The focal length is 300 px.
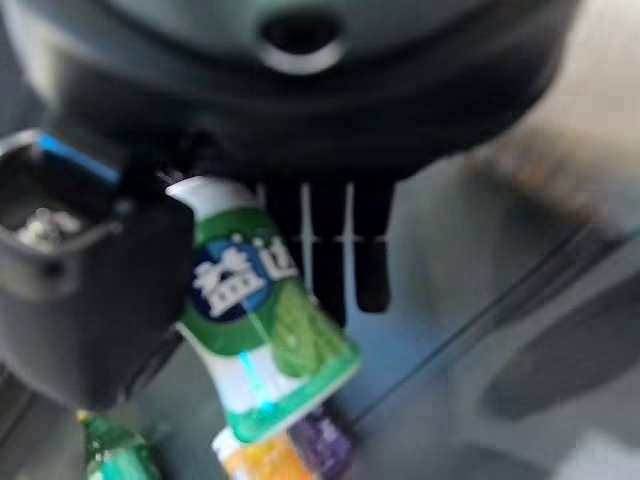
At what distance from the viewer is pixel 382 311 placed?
0.124 metres

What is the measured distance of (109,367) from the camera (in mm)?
65

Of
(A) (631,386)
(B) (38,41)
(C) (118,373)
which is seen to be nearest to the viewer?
(B) (38,41)

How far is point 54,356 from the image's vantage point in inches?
2.31

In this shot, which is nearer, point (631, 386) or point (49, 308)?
point (49, 308)

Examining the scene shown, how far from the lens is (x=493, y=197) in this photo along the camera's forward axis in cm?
17.7

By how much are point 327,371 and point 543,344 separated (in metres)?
0.136

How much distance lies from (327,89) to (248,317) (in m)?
0.057

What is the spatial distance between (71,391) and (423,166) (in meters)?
0.098

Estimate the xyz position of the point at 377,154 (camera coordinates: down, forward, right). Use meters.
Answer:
(-0.023, 0.072, 0.014)

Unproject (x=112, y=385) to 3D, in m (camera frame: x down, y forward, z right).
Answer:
(0.031, 0.069, -0.047)

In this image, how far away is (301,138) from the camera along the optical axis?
0.062 m

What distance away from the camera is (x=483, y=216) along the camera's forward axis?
17.8 centimetres

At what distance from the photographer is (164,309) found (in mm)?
69

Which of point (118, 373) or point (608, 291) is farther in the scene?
point (608, 291)

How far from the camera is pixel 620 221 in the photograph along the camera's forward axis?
0.147 metres

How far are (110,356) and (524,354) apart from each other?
183mm
